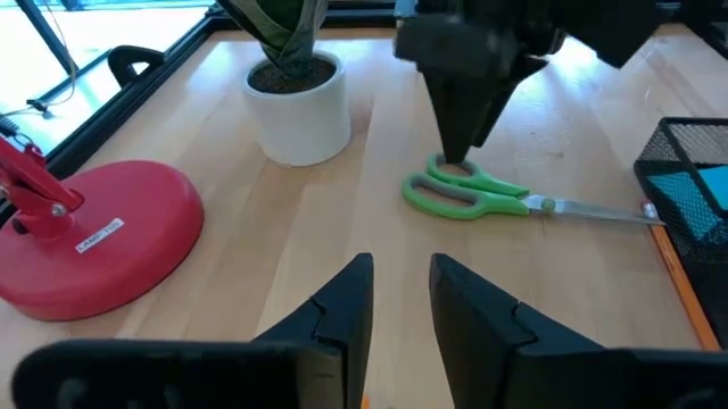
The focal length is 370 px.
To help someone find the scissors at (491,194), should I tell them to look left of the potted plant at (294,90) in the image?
no
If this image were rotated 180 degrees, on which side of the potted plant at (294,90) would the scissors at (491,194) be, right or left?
left
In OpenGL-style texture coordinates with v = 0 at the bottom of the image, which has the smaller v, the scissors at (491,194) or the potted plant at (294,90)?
the scissors
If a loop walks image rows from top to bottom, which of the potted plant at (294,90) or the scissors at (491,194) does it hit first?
the potted plant
